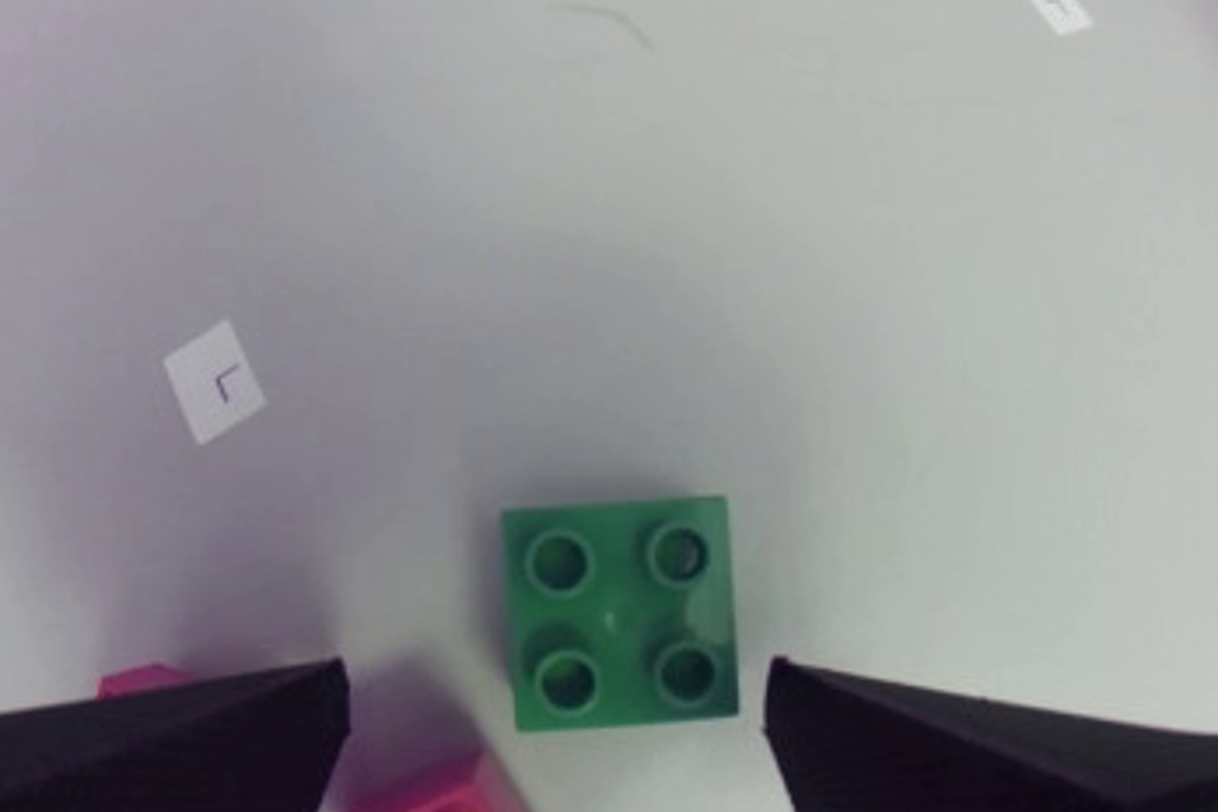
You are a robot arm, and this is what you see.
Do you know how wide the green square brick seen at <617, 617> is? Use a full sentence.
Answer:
The true width of the green square brick seen at <617, 617> is 0.031 metres.
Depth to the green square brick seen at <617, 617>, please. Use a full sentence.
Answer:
From the lens, the green square brick seen at <617, 617> is about 0.108 metres away.
